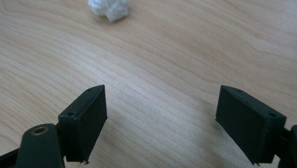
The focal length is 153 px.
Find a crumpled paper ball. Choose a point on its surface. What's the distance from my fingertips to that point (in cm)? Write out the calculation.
Where the fingertips would meet: pixel (160, 92), depth: about 11.2 cm
Crumpled paper ball: pixel (108, 9), depth: about 13.6 cm
Ahead = object depth - fingertip depth = 13.6 - 11.2 = 2.4 cm
Right of the fingertips: about -4.5 cm
Down from the fingertips: about -7.4 cm
Straight-line distance = sqrt(ahead^2 + right^2 + down^2) = sqrt(2.4^2 + (-4.5)^2 + (-7.4)^2) = 9.0 cm
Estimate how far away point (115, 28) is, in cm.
14.7
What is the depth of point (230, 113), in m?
0.082
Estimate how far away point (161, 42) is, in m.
0.139
